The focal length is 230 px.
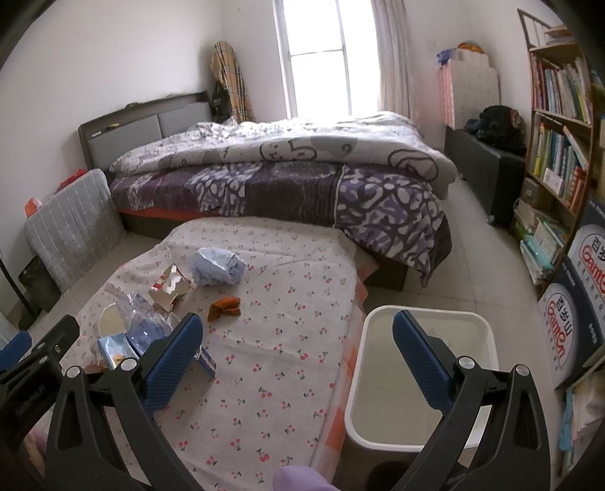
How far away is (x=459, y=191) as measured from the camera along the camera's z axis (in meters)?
1.263

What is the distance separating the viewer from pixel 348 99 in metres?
2.097

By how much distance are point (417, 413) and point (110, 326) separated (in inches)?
21.75

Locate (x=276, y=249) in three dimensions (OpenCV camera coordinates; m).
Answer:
(-0.045, -0.002, 0.492)

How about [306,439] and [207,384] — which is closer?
[306,439]

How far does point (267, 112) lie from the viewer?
2.464 meters

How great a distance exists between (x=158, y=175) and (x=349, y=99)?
2.098 m

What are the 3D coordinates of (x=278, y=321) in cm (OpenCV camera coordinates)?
(-2.9, 11.0, 34.8)

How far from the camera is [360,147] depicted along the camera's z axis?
59.8 centimetres

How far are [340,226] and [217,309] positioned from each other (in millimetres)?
357

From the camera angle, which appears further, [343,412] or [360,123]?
[360,123]

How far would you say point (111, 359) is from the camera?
222mm

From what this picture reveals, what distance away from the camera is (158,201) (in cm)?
88.0

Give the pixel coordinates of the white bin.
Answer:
(385, 384)

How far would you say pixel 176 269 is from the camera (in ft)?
1.358

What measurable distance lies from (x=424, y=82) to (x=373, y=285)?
2.187 m

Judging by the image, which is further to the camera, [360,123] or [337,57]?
[337,57]

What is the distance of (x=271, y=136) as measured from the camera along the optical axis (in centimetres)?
80.6
